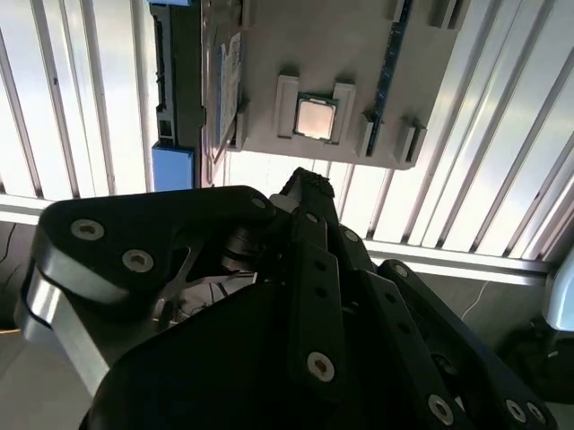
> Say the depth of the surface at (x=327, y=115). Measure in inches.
Looks like 12.0in.
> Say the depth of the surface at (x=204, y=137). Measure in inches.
Looks like 7.1in.
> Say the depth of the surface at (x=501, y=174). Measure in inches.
Looks like 13.8in.
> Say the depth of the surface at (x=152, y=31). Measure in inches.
Looks like 11.5in.
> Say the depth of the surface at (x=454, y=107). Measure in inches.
Looks like 12.5in.
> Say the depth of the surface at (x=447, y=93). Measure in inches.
Looks like 12.2in.
